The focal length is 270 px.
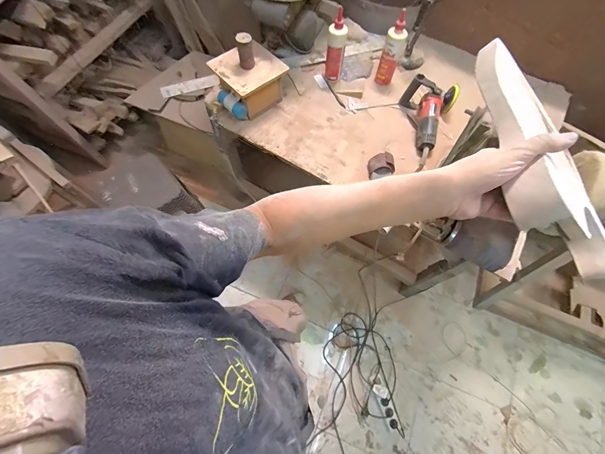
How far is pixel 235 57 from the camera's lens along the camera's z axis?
0.891m

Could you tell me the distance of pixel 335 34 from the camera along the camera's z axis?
0.912 metres

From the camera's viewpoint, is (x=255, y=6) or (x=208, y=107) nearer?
(x=255, y=6)

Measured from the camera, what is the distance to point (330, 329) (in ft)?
4.452

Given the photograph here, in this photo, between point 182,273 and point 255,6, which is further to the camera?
point 255,6

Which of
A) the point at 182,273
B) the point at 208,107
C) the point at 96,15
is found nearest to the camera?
the point at 182,273

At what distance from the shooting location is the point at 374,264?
4.551 ft

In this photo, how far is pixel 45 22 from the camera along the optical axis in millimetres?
1140

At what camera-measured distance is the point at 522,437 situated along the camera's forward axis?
119.7 cm

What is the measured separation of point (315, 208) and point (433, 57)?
119.9 cm

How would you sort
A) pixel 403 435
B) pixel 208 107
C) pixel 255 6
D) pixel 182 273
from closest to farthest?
pixel 182 273
pixel 255 6
pixel 208 107
pixel 403 435

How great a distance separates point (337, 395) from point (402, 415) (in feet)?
0.954

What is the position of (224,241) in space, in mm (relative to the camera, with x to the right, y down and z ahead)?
(-77, 14, 266)

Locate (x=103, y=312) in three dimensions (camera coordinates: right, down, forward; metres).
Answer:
(-0.118, 0.051, 0.160)

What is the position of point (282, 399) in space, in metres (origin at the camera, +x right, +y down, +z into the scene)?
(-0.030, 0.262, 0.409)

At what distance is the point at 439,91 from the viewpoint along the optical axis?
3.013 feet

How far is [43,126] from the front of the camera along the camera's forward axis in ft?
4.591

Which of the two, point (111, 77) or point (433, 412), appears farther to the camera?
point (111, 77)

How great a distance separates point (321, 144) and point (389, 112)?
0.304 m

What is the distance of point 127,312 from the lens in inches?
6.73

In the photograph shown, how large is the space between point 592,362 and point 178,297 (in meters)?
1.815

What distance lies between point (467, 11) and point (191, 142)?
145.0 cm

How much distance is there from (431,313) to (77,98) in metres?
2.093
